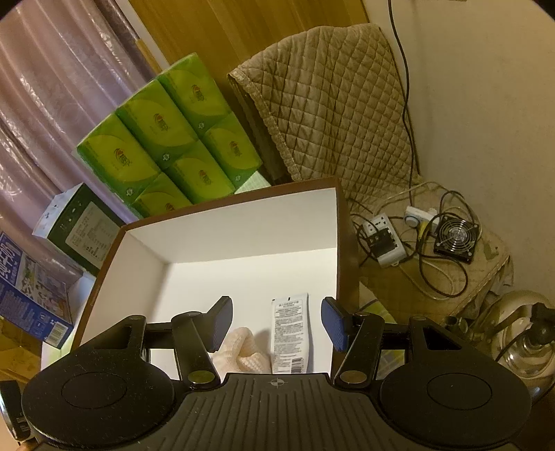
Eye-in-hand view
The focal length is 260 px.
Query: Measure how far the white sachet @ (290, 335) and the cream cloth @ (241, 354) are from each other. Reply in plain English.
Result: roughly 6.0 cm
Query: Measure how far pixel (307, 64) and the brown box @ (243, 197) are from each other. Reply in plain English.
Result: roughly 38.4 cm
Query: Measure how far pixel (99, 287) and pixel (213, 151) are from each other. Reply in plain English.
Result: roughly 29.6 cm
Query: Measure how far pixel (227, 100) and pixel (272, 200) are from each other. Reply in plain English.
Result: roughly 33.0 cm
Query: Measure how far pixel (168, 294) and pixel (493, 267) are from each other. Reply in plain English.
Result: roughly 73.0 cm
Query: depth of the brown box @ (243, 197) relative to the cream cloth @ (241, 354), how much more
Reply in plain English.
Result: 3.9 cm farther.
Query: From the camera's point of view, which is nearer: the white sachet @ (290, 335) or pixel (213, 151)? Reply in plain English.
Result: The closer one is the white sachet @ (290, 335).
